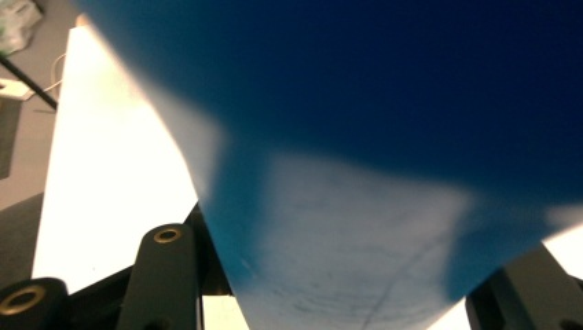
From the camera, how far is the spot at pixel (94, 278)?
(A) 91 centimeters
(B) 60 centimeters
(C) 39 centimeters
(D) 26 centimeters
D
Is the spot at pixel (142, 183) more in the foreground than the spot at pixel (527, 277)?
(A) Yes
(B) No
B
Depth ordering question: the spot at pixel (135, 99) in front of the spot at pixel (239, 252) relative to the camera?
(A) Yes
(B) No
B
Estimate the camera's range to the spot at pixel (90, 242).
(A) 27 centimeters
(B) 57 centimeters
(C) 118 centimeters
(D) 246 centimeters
A
